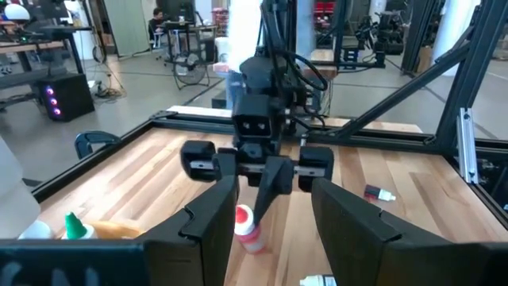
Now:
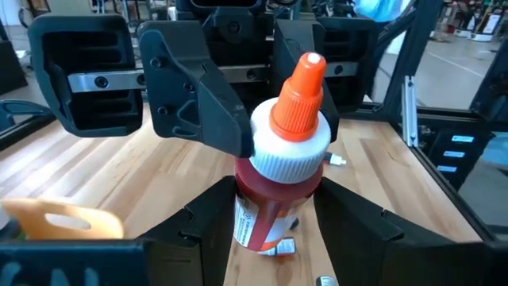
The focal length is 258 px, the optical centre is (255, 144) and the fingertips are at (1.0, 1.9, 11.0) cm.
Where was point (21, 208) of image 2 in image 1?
[105, 230]
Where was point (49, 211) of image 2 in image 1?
[125, 235]
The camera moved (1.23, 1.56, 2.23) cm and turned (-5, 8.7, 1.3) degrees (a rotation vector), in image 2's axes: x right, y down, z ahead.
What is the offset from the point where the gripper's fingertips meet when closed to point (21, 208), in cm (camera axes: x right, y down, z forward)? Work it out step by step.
Same point in image 1: (105, 230)
Lens distortion: small
Corrected for the turn = (105, 230) rotated by (5, -8.7, -1.3) degrees = (54, 217)
Parallax in x = 54 - 21 = 33 px
Pixels from centre = 54 - 255 = -201 px
Depth = (focal length * move right - pixels from centre * move ahead) / parallax = (258 * 1.23 - (-201) * 2.23) / 33 = (317.34 - (-448.23)) / 33 = 765.57 / 33 = 23.2 cm
Right of the camera ~ -21.3 cm
Down from the camera ~ 5.8 cm
Offset = (right, down, depth) - fingertips = (-21.3, 5.8, 23.2) - (1.0, 1.9, 11.0) = (-22.3, 3.9, 12.2) cm
Between the fingers? no
